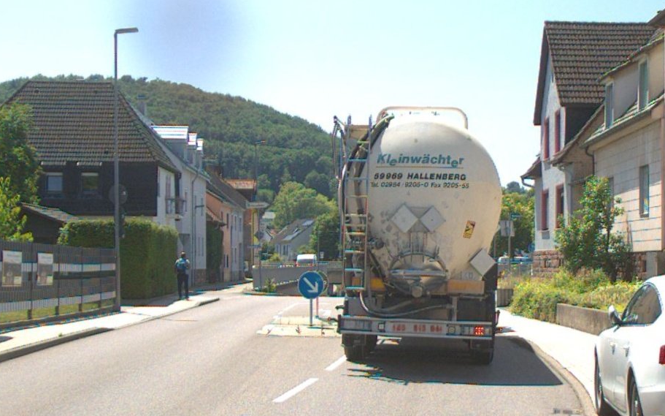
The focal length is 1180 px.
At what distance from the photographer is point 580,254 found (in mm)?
34778

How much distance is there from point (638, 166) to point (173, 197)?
40302 mm

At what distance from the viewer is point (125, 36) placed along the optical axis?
36207 mm

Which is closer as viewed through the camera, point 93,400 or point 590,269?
point 93,400

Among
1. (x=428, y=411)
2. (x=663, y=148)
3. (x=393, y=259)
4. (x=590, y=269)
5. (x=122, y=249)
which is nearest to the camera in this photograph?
(x=428, y=411)

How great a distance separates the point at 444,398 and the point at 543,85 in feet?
122

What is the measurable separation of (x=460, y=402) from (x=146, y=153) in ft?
175

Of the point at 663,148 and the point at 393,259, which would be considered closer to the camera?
the point at 393,259

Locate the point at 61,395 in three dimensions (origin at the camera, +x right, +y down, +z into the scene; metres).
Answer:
(-3.13, 2.07, 13.74)

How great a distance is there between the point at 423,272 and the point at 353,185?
5.55 ft

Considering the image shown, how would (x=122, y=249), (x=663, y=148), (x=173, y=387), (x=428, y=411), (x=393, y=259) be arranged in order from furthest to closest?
1. (x=122, y=249)
2. (x=663, y=148)
3. (x=393, y=259)
4. (x=173, y=387)
5. (x=428, y=411)

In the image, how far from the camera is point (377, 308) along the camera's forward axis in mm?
17298

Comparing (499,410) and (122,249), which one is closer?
(499,410)

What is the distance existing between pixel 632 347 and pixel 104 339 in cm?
1620

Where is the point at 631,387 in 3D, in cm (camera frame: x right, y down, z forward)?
(241, 138, 935)

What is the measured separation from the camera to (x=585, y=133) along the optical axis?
143ft

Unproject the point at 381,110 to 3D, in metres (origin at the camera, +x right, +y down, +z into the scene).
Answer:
(0.74, -1.41, 17.95)

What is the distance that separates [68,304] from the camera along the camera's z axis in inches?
1186

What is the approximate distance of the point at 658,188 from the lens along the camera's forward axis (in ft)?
102

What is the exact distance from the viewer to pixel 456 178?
675 inches

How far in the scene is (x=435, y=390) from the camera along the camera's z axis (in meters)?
15.2

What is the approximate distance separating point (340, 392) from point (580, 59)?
34420 millimetres

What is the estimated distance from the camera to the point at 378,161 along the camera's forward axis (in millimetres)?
17341
